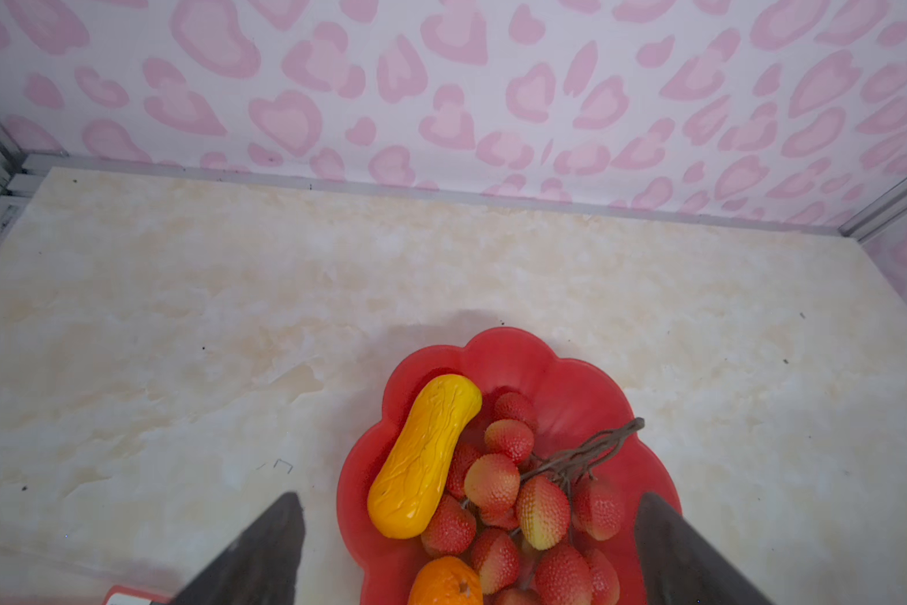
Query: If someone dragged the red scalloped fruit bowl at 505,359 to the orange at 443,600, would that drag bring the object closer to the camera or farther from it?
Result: Closer.
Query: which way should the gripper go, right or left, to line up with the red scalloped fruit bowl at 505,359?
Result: Right.
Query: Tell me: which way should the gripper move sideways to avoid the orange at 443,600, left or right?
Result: Right.
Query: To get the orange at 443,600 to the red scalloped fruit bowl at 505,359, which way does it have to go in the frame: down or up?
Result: Up.
